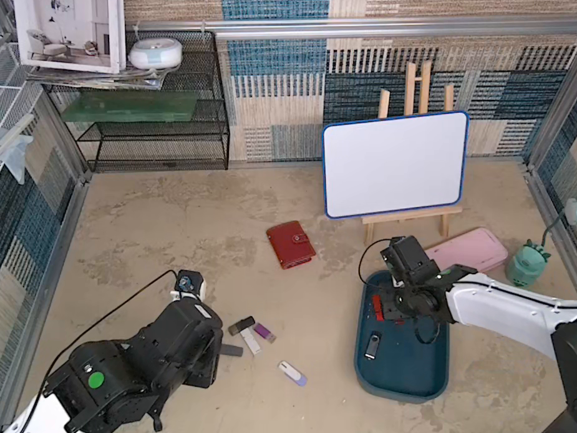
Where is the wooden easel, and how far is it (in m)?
(367, 223), 1.037 m
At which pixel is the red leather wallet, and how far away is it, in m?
(294, 249), 1.058 m
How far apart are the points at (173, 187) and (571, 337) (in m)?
0.939
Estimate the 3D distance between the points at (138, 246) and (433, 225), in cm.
68.3
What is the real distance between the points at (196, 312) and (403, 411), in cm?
50.6
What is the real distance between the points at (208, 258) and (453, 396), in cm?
56.4
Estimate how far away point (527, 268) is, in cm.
96.0
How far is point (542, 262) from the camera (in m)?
0.936
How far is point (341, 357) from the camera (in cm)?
90.6
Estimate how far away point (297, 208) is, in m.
1.144
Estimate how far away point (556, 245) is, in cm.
108.4
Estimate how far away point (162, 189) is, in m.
1.185
